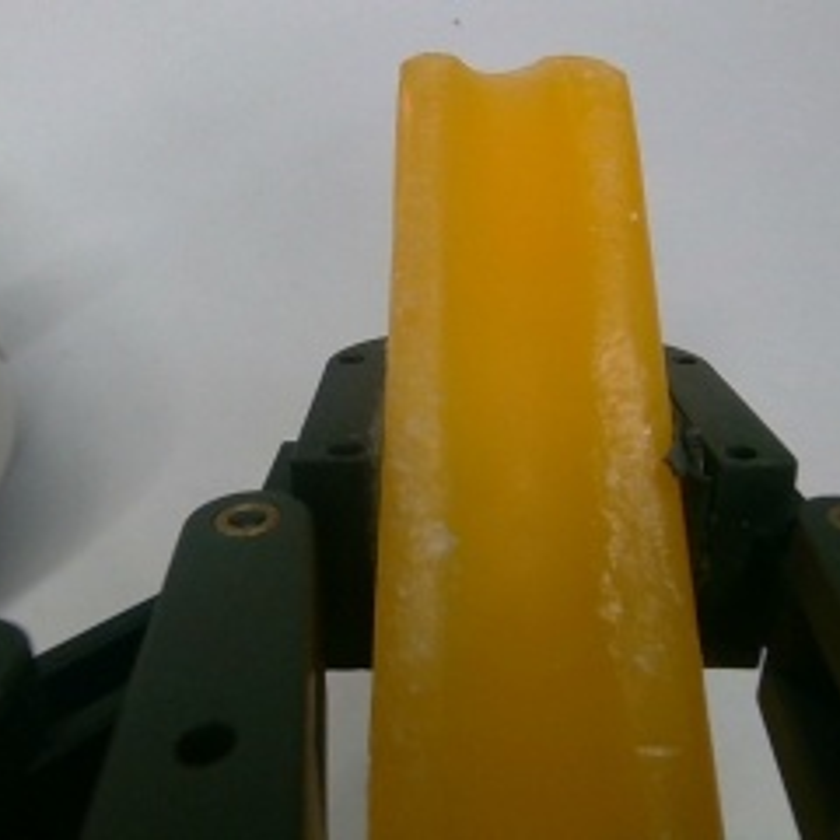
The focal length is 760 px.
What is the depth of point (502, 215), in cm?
9.5
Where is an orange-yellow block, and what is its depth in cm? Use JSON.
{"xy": [540, 729], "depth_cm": 7.0}
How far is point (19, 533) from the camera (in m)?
0.193
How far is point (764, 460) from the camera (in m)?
0.079
